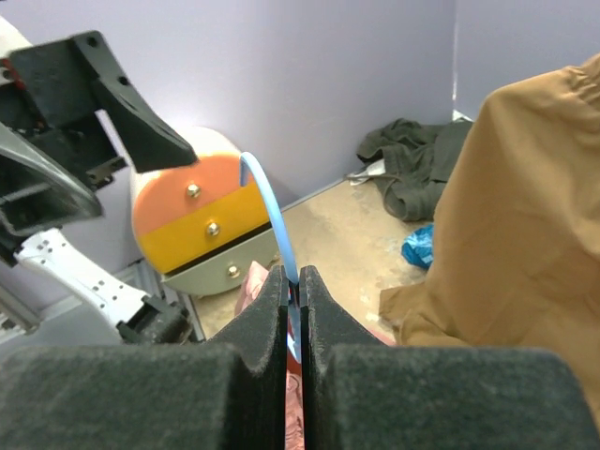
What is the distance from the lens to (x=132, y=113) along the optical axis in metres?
0.264

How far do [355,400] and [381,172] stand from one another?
0.841 m

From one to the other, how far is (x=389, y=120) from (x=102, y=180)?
29.61 inches

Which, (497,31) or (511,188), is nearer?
(511,188)

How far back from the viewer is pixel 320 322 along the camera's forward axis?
0.091 meters

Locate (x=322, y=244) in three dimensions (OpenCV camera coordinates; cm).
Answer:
(4.3, 3.6, 76.6)

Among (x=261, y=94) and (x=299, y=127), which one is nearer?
(x=261, y=94)

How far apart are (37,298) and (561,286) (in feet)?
2.829

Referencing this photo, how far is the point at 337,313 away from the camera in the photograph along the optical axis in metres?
0.097

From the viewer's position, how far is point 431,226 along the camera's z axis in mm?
646

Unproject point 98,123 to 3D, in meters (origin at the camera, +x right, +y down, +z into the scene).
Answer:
(-0.146, -0.074, 0.295)

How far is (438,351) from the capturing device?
34mm

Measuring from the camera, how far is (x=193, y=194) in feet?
2.010

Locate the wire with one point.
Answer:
(270,211)

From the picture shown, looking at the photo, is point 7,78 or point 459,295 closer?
point 7,78

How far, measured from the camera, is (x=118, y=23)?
0.612 m

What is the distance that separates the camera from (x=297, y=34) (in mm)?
734

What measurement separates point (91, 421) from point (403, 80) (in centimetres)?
94.7
